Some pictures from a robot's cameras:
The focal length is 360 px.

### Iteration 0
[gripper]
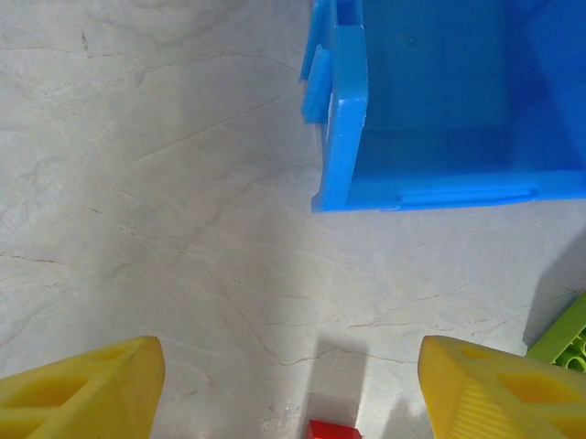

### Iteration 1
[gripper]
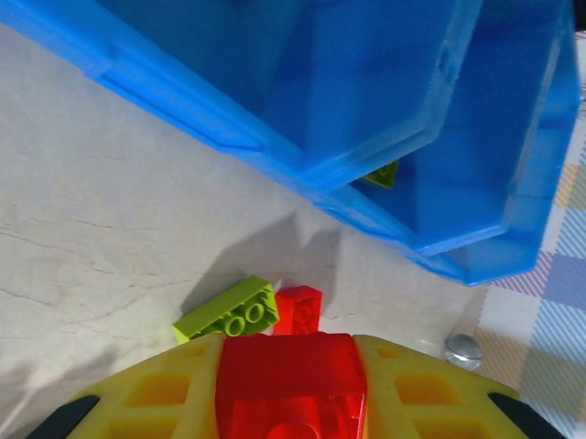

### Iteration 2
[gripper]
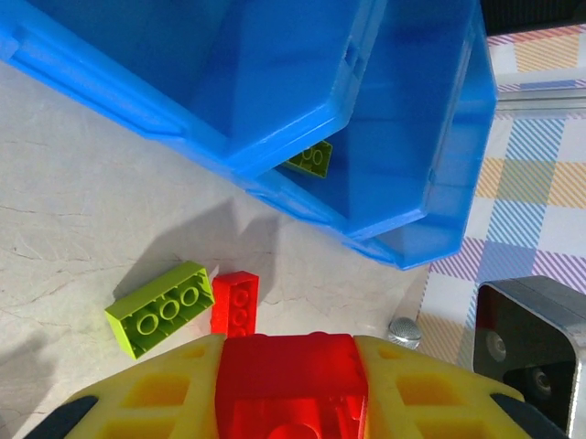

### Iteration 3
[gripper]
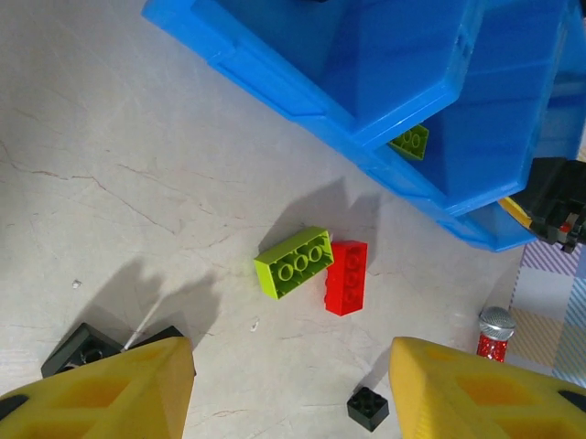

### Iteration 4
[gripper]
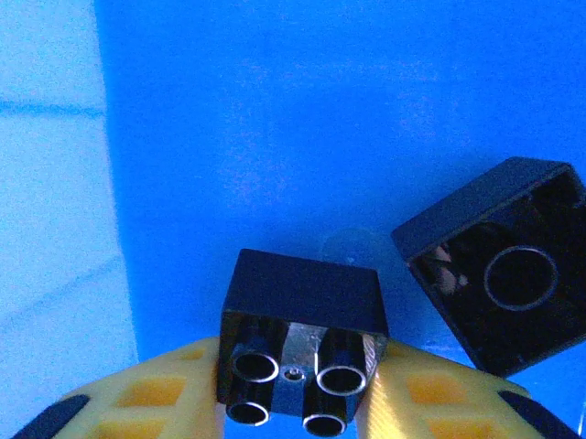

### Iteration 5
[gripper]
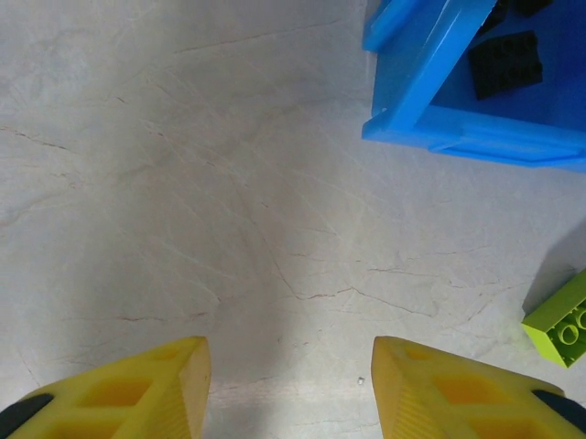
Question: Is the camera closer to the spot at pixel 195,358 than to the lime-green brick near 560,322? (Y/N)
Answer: Y

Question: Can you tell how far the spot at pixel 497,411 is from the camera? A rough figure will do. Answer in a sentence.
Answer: The depth is 6 cm.

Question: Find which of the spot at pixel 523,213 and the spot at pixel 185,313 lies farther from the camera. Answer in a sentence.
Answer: I'd go with the spot at pixel 523,213.

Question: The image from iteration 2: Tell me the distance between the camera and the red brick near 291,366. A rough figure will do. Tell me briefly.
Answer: 8 cm or so.

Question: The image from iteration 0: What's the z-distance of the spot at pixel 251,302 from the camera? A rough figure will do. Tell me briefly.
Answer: 23 cm or so.

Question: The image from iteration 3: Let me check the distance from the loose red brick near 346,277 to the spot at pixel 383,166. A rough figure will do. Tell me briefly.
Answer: Around 10 cm, point to point.

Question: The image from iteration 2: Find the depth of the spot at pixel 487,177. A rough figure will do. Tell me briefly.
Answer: Close to 74 cm.

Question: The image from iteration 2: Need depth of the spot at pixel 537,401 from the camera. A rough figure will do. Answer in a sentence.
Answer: Its depth is about 11 cm.

